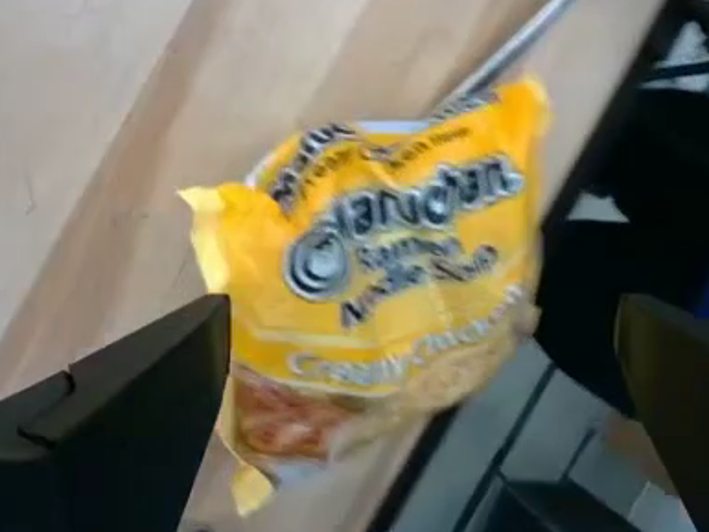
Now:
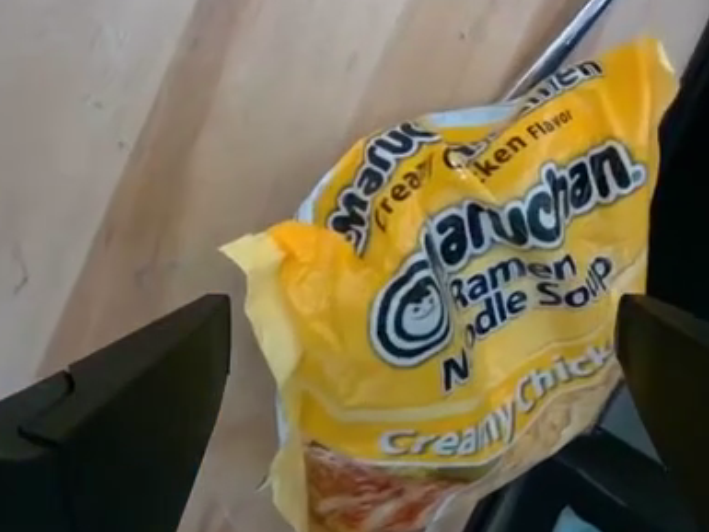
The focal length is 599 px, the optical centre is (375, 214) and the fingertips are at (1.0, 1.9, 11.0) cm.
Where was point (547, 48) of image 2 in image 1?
[463, 82]
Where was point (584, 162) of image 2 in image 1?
[475, 168]
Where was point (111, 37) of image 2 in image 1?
[116, 39]
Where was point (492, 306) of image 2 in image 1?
[393, 273]
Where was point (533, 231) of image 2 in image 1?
[425, 214]
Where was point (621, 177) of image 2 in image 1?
[502, 182]
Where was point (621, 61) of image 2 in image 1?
[513, 94]
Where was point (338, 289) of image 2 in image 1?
[263, 234]
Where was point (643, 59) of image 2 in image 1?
[529, 94]
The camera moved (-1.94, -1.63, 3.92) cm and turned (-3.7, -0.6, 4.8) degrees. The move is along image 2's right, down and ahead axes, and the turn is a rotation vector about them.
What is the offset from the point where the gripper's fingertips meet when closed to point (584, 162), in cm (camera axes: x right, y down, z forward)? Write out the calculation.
Match in image 1: (475, 168)
Lens distortion: small
Without the rotation = (475, 168) rotated by (3.7, 0.6, -4.8) degrees = (476, 120)
Disparity in x = 476 - 584 = -108 px
Pixels from centre = 476 - 375 = 101 px
Depth = (focal length * move right - pixels from centre * move ahead) / disparity = (599 * (-1.94) - 101 * 3.92) / (-108) = (-1162.06 - 395.92) / (-108) = -1557.98 / (-108) = 14.4 cm
Right of the camera = (x - centre x) * depth / focal length = (584 - 375) * 14.4 / 599 = 5.0 cm
Down from the camera = (y - centre y) * depth / focal length = (162 - 214) * 14.4 / 599 = -1.3 cm
From the fingertips = (right, down, depth) - fingertips = (5.0, -1.3, 14.4) - (1.0, 1.9, 11.0) = (4.0, -3.2, 3.4) cm
Between the fingers? no
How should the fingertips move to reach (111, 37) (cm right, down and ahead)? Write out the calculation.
Match in image 1: (116, 39)
Lens distortion: small, but the point shifts too little to triangulate reliably
Depth ≈ 10.8 cm
Right of the camera = (x - centre x) * depth / focal length = (111 - 375) * 10.8 / 599 = -4.8 cm
Down from the camera = (y - centre y) * depth / focal length = (37 - 214) * 10.8 / 599 = -3.2 cm
From the fingertips = (right, down, depth) - fingertips = (-4.8, -3.2, 10.8) - (1.0, 1.9, 11.0) = (-5.8, -5.1, -0.2) cm
Between the fingers? no
